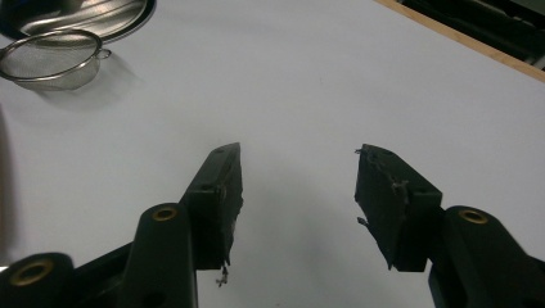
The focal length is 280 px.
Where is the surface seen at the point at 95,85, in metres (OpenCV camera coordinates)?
(-0.146, -0.056, 0.229)

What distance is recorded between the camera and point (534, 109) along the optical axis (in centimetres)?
28.5

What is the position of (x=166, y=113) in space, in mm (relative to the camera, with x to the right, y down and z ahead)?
(-85, -32, 224)

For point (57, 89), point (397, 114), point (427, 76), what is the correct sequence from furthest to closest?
1. point (427, 76)
2. point (397, 114)
3. point (57, 89)

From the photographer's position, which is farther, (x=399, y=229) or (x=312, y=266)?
(x=312, y=266)

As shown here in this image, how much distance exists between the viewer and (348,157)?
0.226 meters

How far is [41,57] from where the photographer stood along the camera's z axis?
0.237 metres

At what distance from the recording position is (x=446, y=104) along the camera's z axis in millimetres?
272

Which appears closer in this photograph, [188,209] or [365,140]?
[188,209]

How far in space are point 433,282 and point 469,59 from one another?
1.106 ft

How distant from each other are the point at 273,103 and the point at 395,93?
0.123 m

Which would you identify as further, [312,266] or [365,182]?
[312,266]

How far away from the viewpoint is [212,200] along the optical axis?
7.4 centimetres

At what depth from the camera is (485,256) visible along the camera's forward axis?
0.055 meters

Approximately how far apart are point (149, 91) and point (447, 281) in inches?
9.28

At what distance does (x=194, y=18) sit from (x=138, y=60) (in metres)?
0.081

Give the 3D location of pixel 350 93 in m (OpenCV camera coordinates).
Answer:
(0.074, -0.057, 0.263)

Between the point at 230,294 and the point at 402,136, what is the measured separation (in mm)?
188

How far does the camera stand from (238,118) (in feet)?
0.756

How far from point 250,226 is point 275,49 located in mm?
181

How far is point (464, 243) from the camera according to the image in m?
0.058

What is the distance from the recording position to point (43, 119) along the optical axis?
206 millimetres

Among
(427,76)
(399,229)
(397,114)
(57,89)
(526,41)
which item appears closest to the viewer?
(399,229)
